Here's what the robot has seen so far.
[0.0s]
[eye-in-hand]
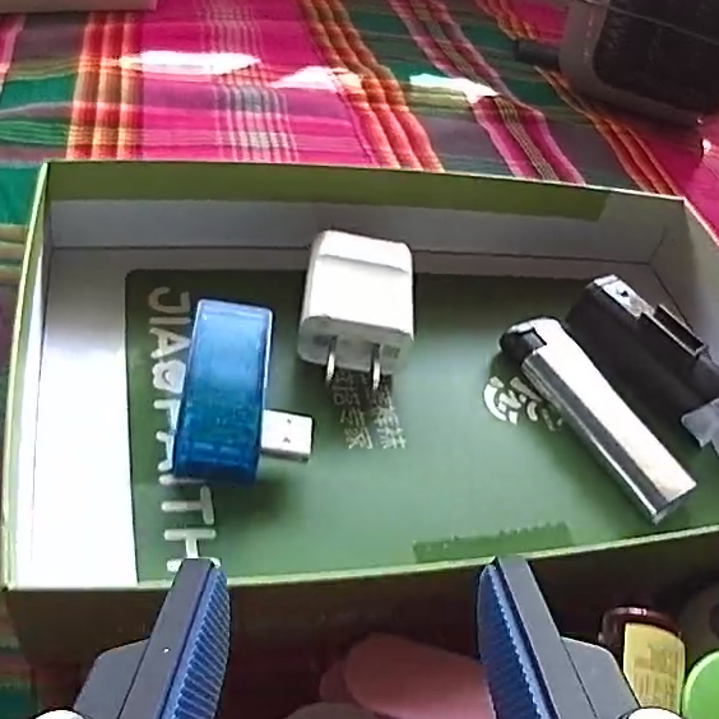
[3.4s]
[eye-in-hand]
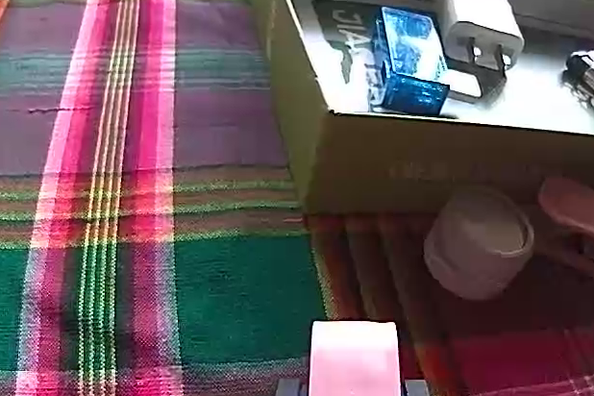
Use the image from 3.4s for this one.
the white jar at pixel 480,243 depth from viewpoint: 6 inches
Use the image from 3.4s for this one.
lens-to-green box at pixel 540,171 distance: 7 inches
